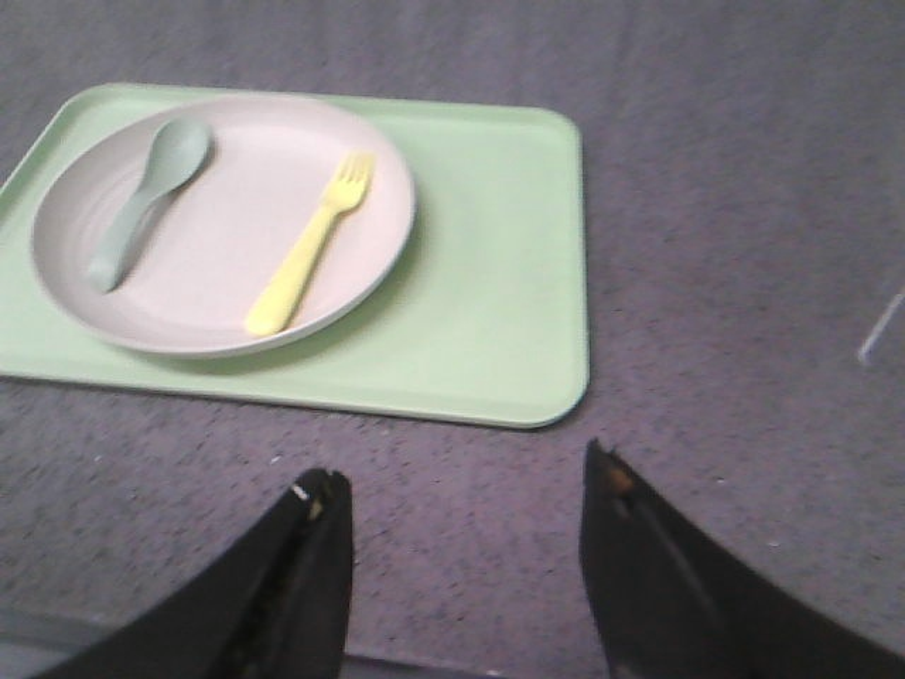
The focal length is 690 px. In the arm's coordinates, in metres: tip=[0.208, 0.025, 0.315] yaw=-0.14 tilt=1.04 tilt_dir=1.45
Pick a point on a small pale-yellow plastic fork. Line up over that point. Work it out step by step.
Small pale-yellow plastic fork: pixel (272, 311)
Where the gripper would land: below the image
Gap right in the image ≈ -0.111 m
Gap up in the image ≈ 0.205 m
Image right, in the arm's axes = (cos(yaw), sin(yaw)) = (cos(-0.14), sin(-0.14)) = (0.990, -0.140)
Image up, in the arm's axes = (-sin(yaw), cos(yaw)) = (0.140, 0.990)
Move = gap right * image right + gap up * image up = -0.111 * (0.990, -0.140) + 0.205 * (0.140, 0.990) = (-0.081, 0.218) m
Goal = tip + move = (0.208, 0.025) + (-0.081, 0.218) = (0.127, 0.243) m
Length of the move = sqrt((-0.081)^2 + 0.218^2) = 0.233 m
Already lined up (within 0.02 m)? 0.233 >= 0.02, so no
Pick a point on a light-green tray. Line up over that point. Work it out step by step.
Light-green tray: pixel (473, 333)
Where the gripper would land: below the image
Gap right in the image ≈ 0.002 m
Gap up in the image ≈ 0.195 m
Image right, in the arm's axes = (cos(yaw), sin(yaw)) = (cos(-0.14), sin(-0.14)) = (0.990, -0.140)
Image up, in the arm's axes = (-sin(yaw), cos(yaw)) = (0.140, 0.990)
Move = gap right * image right + gap up * image up = 0.002 * (0.990, -0.140) + 0.195 * (0.140, 0.990) = (0.029, 0.193) m
Goal = tip + move = (0.208, 0.025) + (0.029, 0.193) = (0.237, 0.218) m
Length of the move = sqrt(0.029^2 + 0.193^2) = 0.195 m
Already lined up (within 0.02 m)? 0.195 >= 0.02, so no
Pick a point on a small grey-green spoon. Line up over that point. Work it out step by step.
Small grey-green spoon: pixel (180, 144)
Where the gripper would land: below the image
Gap right in the image ≈ -0.192 m
Gap up in the image ≈ 0.345 m
Image right, in the arm's axes = (cos(yaw), sin(yaw)) = (cos(-0.14), sin(-0.14)) = (0.990, -0.140)
Image up, in the arm's axes = (-sin(yaw), cos(yaw)) = (0.140, 0.990)
Move = gap right * image right + gap up * image up = -0.192 * (0.990, -0.140) + 0.345 * (0.140, 0.990) = (-0.142, 0.368) m
Goal = tip + move = (0.208, 0.025) + (-0.142, 0.368) = (0.066, 0.393) m
Length of the move = sqrt((-0.142)^2 + 0.368^2) = 0.394 m
Already lined up (within 0.02 m)? 0.394 >= 0.02, so no
